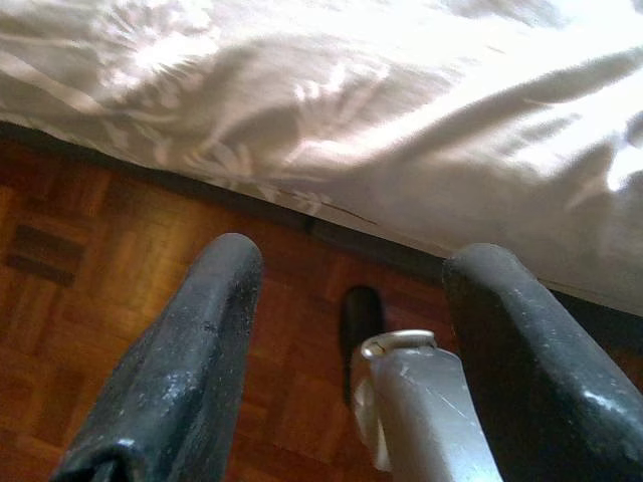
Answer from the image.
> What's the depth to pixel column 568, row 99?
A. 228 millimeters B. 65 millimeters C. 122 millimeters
A
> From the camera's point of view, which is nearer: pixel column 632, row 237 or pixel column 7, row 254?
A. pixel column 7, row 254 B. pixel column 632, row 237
B
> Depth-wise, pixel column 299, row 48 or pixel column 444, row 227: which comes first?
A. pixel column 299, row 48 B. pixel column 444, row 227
A
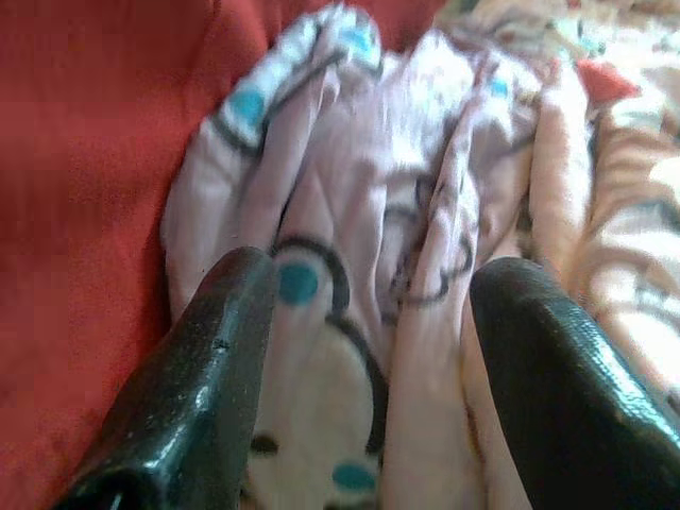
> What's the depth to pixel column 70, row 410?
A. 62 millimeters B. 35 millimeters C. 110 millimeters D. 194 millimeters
D
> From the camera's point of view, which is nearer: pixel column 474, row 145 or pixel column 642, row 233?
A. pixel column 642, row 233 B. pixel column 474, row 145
A
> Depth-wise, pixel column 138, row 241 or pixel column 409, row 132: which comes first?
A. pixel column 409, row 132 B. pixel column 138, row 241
B
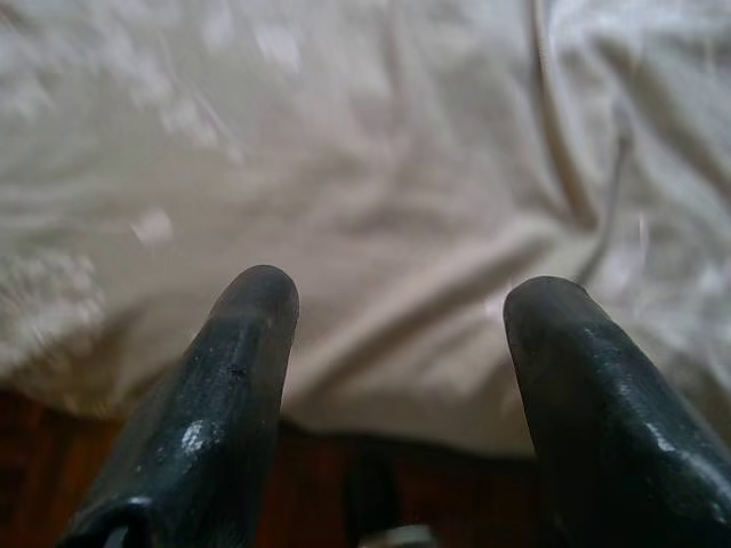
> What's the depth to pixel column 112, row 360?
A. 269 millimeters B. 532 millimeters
A
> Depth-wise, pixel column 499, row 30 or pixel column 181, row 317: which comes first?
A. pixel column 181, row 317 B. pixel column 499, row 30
A
